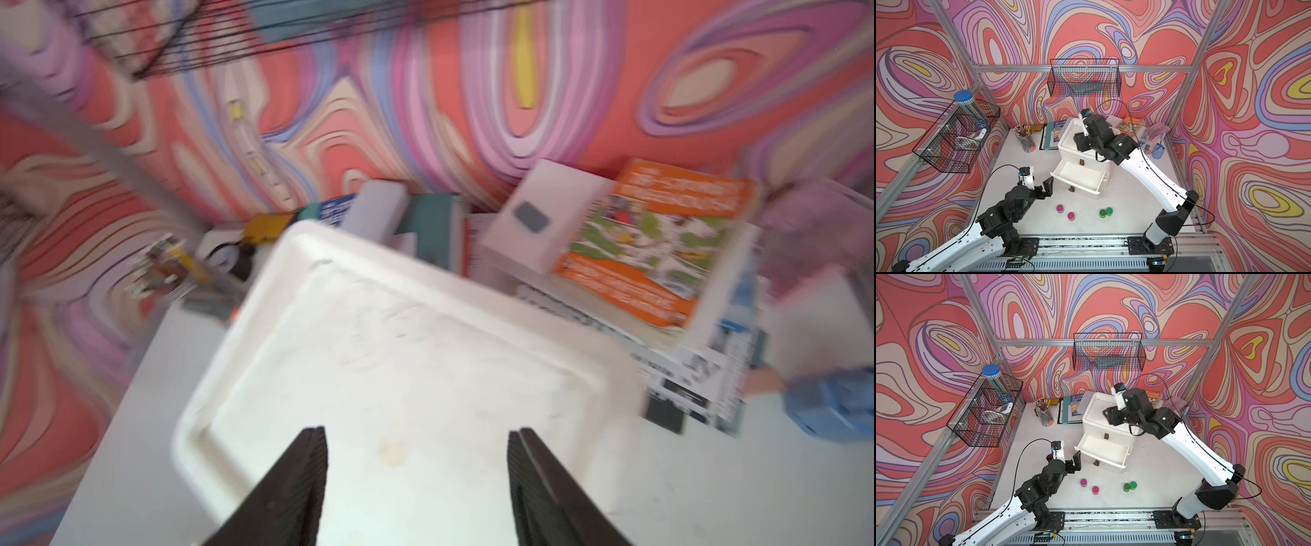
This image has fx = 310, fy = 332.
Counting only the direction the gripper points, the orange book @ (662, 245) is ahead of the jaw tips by 9.9 inches.
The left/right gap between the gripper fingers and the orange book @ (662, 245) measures 10.3 inches right.
